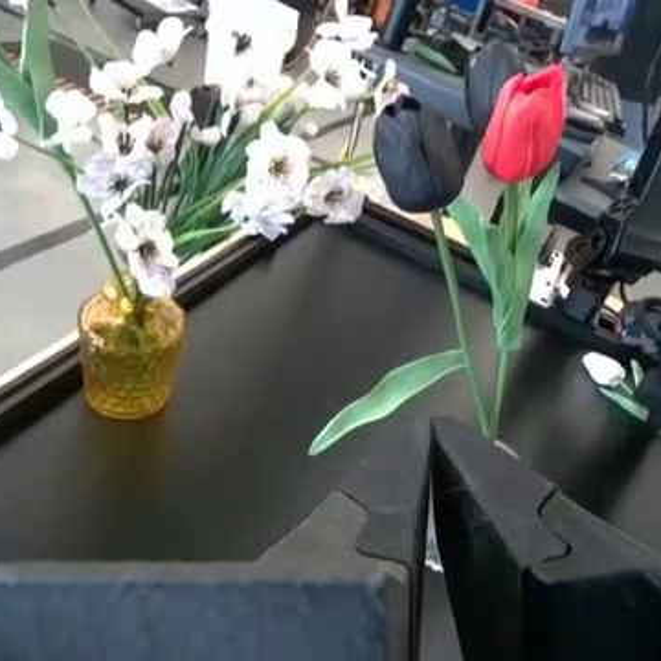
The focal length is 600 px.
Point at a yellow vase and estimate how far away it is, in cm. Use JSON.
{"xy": [133, 333], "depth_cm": 40.6}
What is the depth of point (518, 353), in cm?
68.2
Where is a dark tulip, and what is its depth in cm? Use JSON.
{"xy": [417, 156], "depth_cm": 23.8}
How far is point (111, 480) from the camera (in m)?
0.401
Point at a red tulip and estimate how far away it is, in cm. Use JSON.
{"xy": [520, 145], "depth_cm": 24.5}
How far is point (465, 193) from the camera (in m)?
0.275
